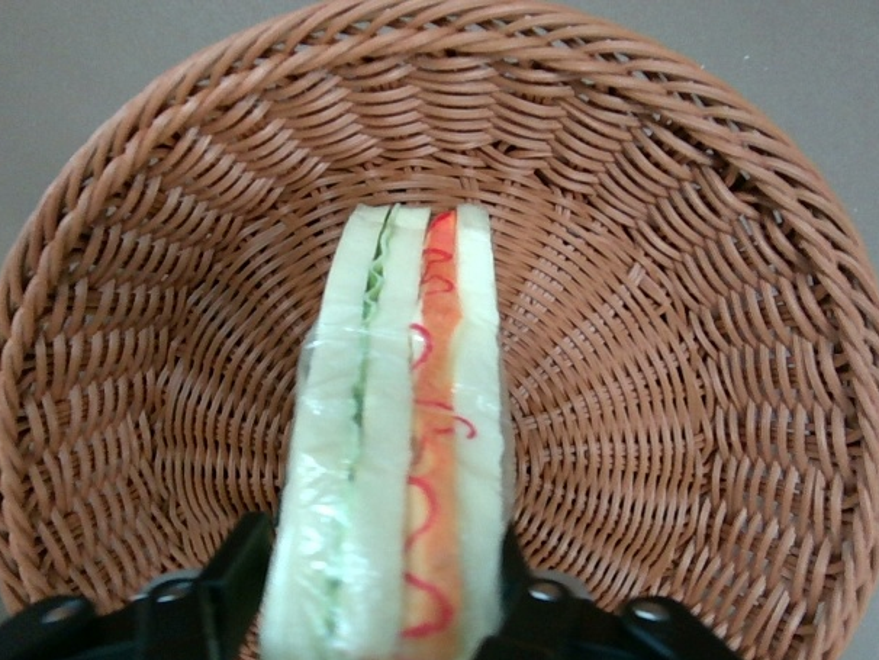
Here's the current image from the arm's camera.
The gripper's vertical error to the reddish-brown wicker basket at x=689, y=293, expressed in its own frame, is 6.7 cm up.
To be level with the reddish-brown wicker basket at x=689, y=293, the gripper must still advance 5.2 cm.
